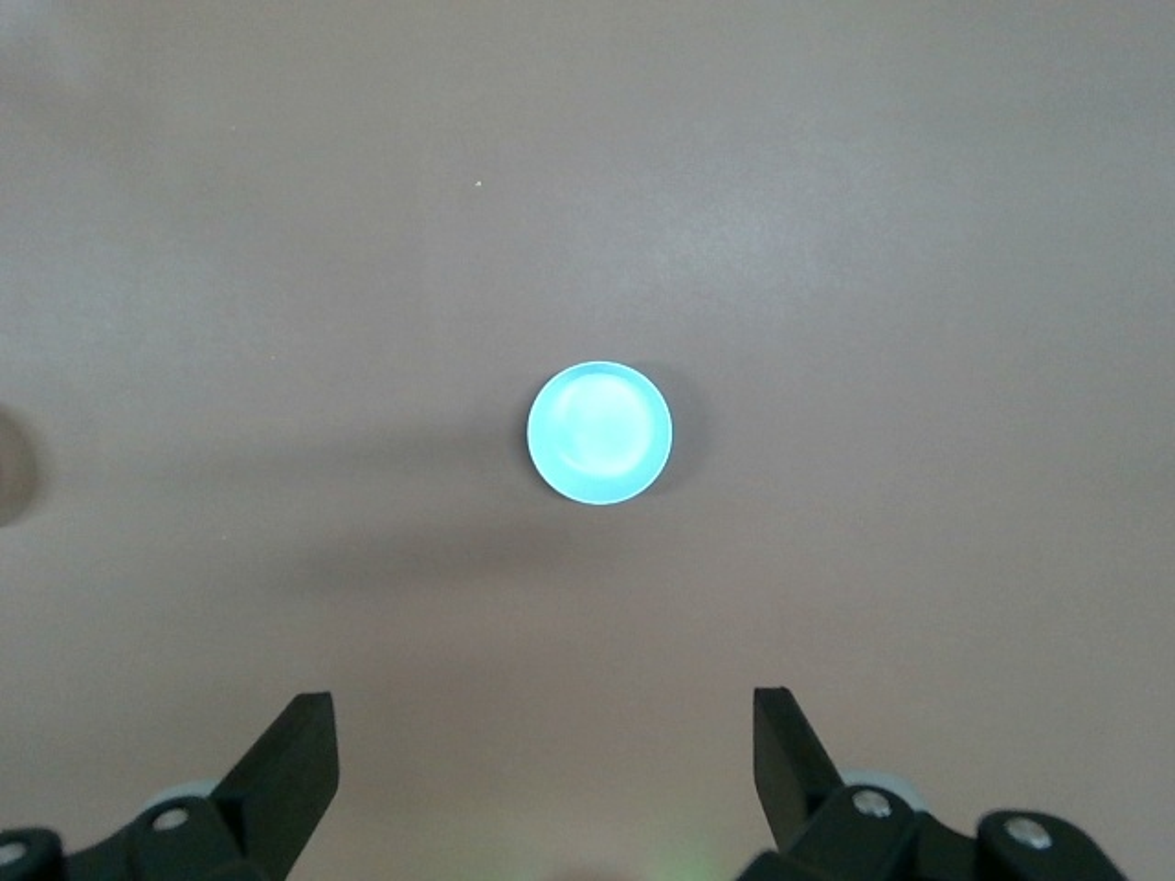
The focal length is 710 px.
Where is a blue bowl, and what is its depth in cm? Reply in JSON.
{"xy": [597, 426], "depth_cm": 62.5}
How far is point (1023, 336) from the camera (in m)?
0.604
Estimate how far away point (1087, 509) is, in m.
0.628
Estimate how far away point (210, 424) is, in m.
0.642
